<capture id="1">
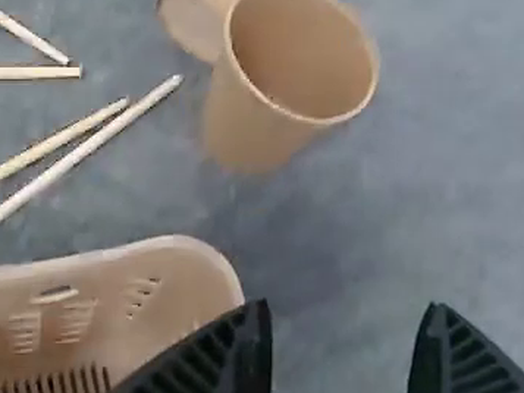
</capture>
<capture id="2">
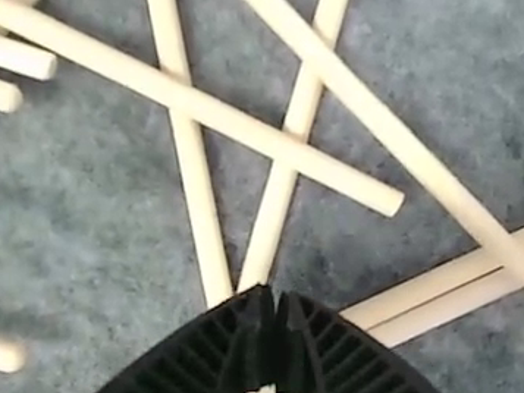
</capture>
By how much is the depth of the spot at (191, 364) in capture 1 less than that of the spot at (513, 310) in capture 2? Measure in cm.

3 cm

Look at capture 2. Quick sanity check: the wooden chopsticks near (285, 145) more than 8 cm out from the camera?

yes

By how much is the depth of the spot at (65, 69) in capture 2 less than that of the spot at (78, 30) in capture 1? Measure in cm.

20 cm

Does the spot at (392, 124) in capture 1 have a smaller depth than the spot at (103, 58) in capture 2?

no

